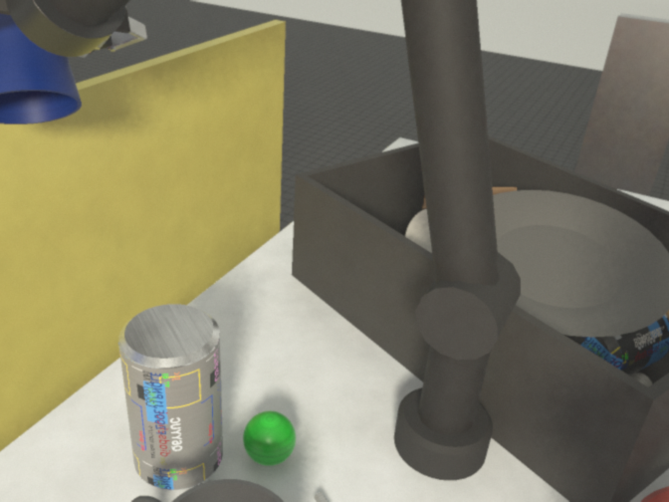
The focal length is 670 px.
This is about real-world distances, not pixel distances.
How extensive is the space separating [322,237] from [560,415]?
280 mm

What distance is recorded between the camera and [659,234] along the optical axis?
651 millimetres

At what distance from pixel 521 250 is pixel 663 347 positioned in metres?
0.141

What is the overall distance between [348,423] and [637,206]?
1.173 feet

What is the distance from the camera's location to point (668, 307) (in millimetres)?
546

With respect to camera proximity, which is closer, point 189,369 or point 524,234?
point 189,369

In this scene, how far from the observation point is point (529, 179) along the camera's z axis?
75.3 centimetres

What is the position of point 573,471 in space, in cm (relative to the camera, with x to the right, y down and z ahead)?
(17.0, 15.7, 48.2)

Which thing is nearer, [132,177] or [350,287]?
[350,287]

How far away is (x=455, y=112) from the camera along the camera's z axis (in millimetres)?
384

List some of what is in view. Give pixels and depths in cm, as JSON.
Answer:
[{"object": "ball", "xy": [269, 437], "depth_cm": 47.7}, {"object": "can", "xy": [173, 394], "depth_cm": 42.3}, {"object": "plate", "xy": [583, 263], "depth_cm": 60.1}, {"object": "cup", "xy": [16, 71], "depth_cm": 51.8}]

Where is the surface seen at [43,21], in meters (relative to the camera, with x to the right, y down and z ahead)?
(-0.206, -0.162, 0.461)

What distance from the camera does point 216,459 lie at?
0.482 metres

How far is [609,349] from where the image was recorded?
1.737 ft

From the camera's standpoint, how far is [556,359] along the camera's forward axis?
46.6 centimetres

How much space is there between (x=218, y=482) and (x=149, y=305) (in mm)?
661

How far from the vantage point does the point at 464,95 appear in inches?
14.98
